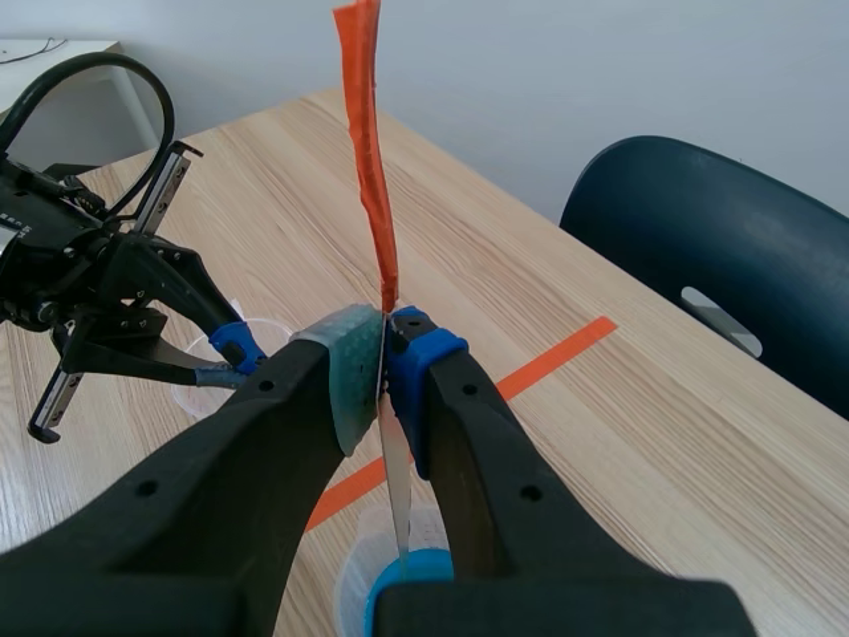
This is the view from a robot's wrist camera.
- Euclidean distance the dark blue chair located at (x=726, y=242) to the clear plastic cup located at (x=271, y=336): 0.472 meters
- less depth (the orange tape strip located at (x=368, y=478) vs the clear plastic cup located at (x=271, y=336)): the orange tape strip
